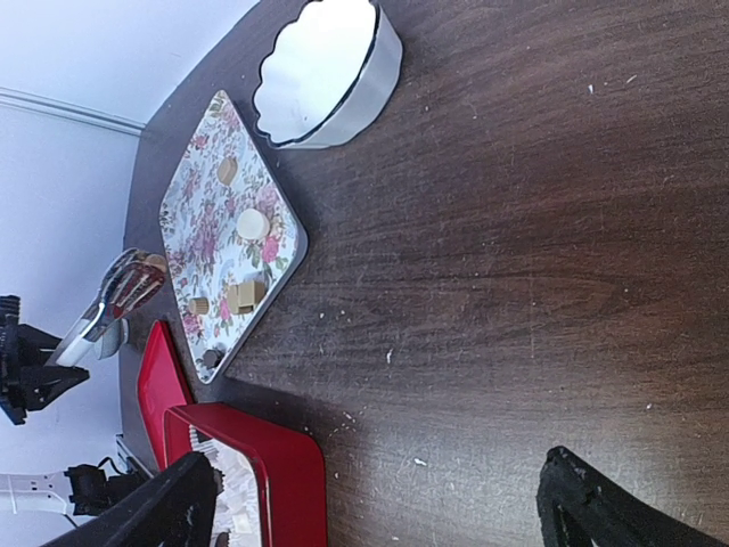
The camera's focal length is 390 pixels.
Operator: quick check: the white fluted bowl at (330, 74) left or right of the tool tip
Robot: Confirmed: left.
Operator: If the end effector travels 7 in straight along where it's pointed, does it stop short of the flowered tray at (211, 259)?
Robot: Yes
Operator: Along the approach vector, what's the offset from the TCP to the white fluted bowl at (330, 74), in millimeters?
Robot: Roughly 275 mm ahead of the tips.
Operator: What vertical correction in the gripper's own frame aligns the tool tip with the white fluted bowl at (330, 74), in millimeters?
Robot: Move the gripper 120 mm up.
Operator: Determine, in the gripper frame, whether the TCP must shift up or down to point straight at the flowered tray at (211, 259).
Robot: Go down.
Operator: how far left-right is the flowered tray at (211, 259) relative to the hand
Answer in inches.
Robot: Estimate: 7.0 in left.
